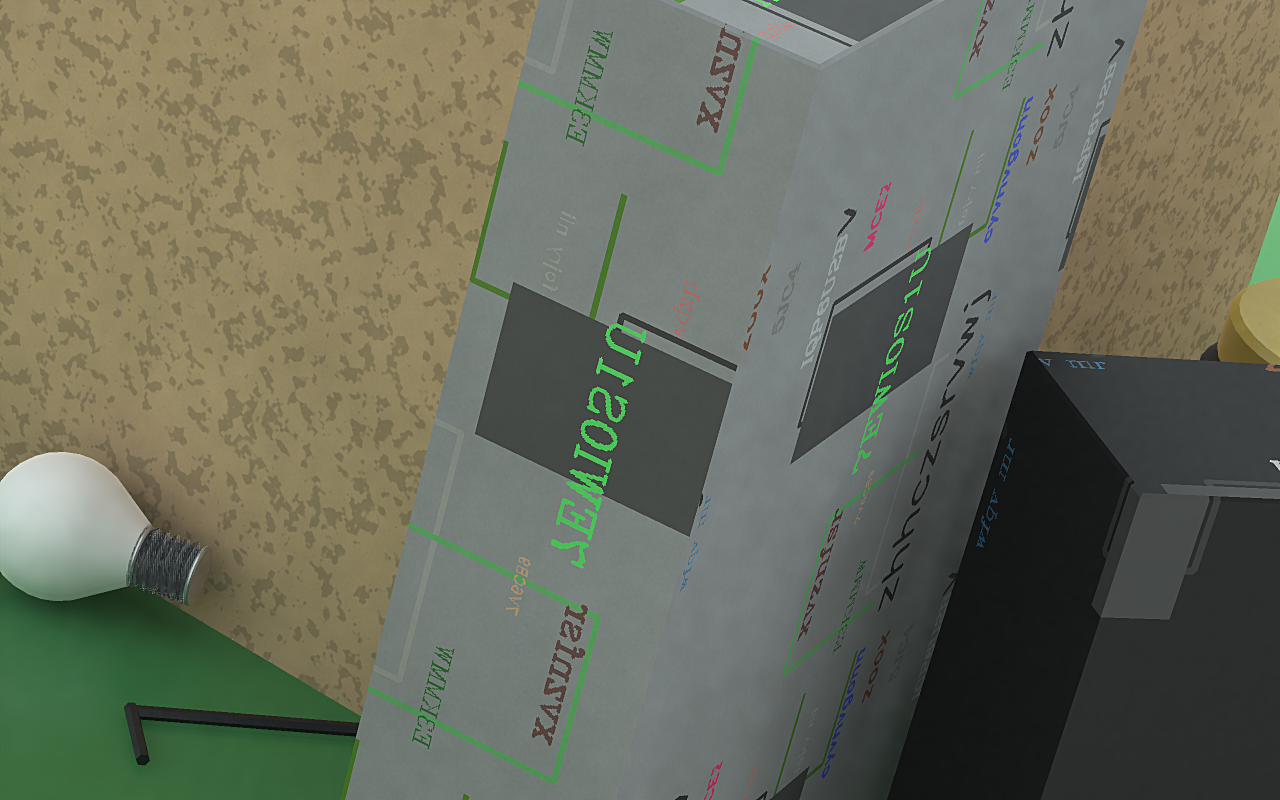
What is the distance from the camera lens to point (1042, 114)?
1023 millimetres

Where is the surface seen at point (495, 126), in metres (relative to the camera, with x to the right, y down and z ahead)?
(-0.035, -0.066, 1.122)

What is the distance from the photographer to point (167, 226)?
3.903 feet

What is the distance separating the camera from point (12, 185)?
121.6 centimetres

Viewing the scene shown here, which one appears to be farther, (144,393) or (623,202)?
(144,393)

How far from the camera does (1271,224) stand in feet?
5.335

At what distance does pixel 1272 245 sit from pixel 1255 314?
0.423 meters

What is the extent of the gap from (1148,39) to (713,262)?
43.4 centimetres

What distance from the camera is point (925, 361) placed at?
1.022 metres

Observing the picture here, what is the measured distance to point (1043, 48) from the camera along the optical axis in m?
1.003

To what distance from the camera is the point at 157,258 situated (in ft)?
3.919

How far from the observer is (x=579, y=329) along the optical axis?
927 millimetres

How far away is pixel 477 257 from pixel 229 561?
29.4 cm

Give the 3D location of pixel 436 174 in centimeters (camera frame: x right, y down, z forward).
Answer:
(-5.0, -5.5, 113.6)

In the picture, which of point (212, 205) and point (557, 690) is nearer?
point (557, 690)

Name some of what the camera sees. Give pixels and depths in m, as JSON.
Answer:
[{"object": "hex key", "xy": [224, 720], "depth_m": 1.175}]

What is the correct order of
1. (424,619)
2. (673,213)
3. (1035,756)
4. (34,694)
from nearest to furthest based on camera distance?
1. (673,213)
2. (424,619)
3. (1035,756)
4. (34,694)

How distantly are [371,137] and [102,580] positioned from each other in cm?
14.2
